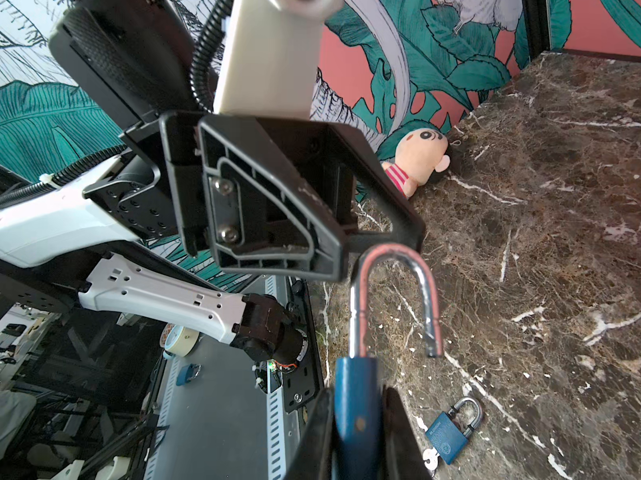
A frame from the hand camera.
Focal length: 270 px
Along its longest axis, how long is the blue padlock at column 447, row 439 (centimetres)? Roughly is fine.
About 7 centimetres
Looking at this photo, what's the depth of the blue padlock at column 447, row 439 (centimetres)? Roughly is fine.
About 31 centimetres
